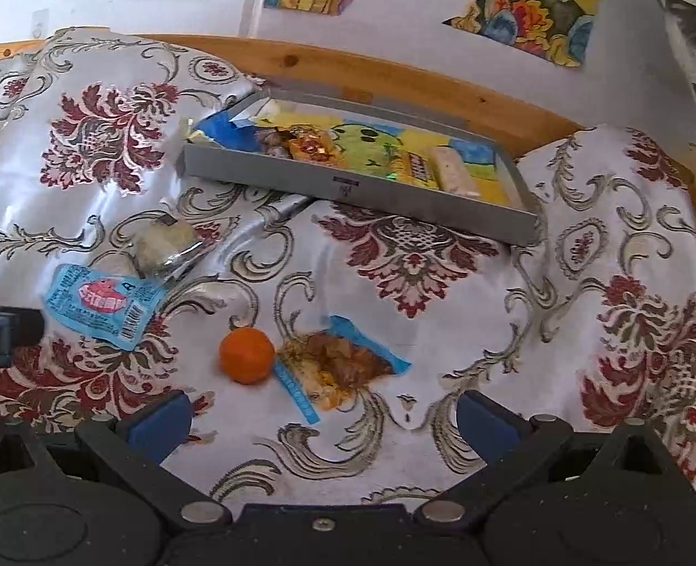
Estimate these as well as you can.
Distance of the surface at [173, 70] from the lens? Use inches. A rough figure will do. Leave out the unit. 17
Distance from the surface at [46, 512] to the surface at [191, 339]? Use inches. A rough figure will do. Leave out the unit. 9
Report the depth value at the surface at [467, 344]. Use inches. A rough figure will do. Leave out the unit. 12
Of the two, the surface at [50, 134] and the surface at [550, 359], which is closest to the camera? surface at [550, 359]
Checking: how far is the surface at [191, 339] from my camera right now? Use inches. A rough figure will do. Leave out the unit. 11
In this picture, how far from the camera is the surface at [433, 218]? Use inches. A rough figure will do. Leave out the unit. 15
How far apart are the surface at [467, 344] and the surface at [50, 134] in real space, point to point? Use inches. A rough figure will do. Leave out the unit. 17
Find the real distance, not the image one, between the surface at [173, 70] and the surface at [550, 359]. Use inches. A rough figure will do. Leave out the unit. 20
